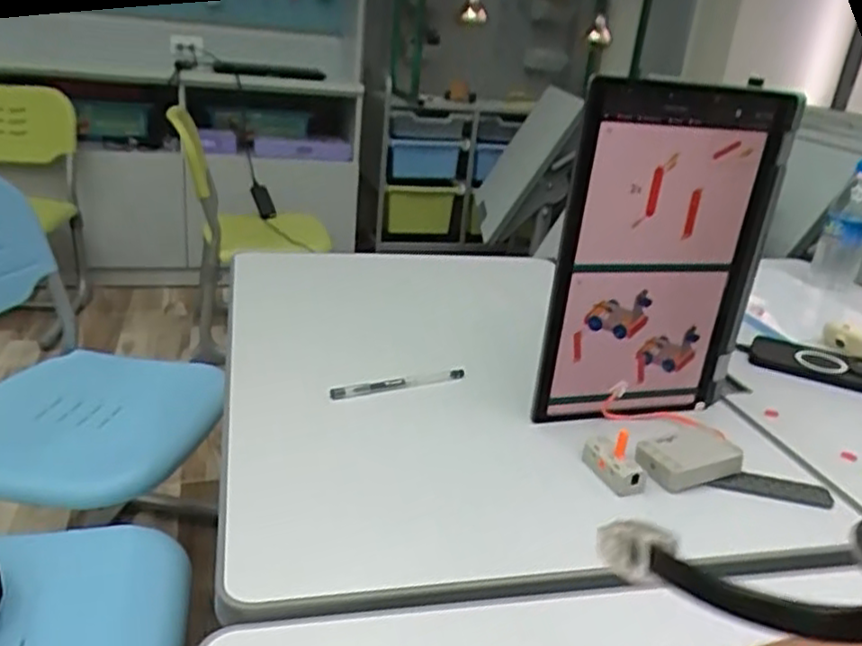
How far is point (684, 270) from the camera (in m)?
0.589
